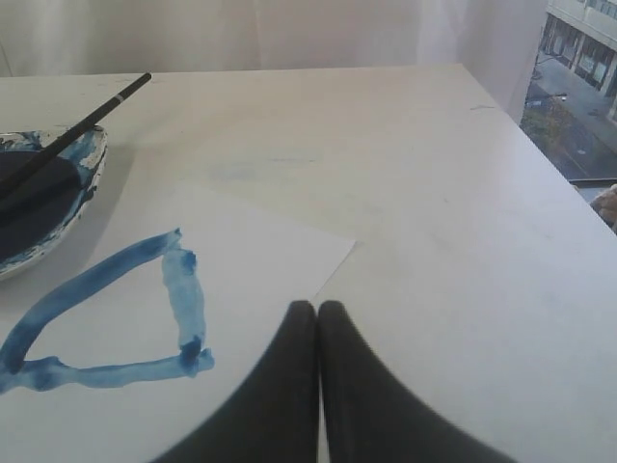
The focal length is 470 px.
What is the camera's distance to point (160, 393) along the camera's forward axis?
271mm

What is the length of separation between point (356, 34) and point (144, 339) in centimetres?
60.3

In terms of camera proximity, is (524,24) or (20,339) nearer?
(20,339)

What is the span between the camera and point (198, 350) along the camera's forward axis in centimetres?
29.4

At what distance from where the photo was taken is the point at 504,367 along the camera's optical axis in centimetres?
28.0

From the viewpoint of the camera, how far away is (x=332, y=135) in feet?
1.732

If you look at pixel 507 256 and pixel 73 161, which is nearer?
pixel 507 256

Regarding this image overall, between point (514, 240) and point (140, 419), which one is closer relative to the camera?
point (140, 419)

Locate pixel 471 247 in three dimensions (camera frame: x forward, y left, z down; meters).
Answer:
(0.368, -0.127, 0.028)

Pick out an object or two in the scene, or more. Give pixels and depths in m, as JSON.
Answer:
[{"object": "black-handled brush", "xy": [78, 126], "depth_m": 0.479}, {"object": "white paper", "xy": [261, 246], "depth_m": 0.373}, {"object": "square dish", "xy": [92, 169], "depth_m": 0.426}]

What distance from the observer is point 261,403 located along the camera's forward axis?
0.245 feet

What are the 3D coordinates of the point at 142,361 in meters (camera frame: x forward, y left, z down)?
(0.289, 0.100, 0.090)

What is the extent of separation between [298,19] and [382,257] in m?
0.516

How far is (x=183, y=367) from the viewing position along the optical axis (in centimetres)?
28.4

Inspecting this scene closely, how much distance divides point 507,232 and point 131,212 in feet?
1.032

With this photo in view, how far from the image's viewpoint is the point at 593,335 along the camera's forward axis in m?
0.297

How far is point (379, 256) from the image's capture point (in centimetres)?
36.2
